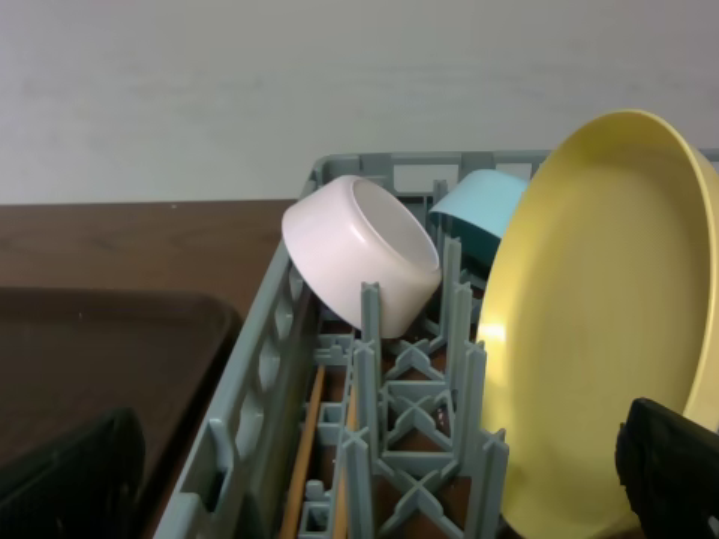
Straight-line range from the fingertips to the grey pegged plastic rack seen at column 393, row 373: 23.7 cm.
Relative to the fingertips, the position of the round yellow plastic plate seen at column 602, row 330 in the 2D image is higher.
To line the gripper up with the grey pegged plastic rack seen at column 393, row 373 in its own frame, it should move 1.2 cm right and 13.1 cm down.
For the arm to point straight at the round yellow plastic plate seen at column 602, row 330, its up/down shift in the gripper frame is 4.8 cm down.
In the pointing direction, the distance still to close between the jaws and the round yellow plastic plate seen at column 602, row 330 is 12.0 cm.
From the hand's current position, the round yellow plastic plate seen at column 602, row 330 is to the right.
